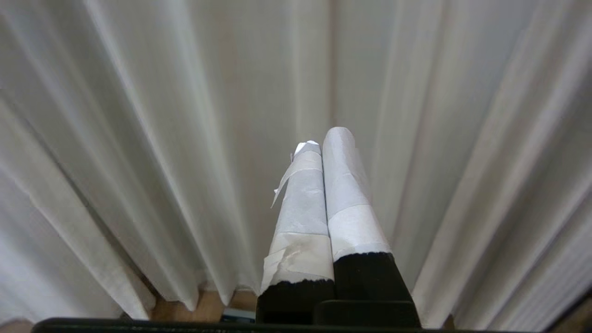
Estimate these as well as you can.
The spot at (x=99, y=224) or the floor at pixel (x=207, y=305), farther from camera?
floor at pixel (x=207, y=305)
Please tell me the depth of the spot at (x=94, y=85) as seen from the camera. Give it in cm. Leave out the unit.
63.0
How far into the scene is the spot at (x=15, y=90), counting from the camera, in cm? Leave out the unit.
59.3
the camera and the spot at (x=209, y=302) less than 200 cm apart?
Yes.
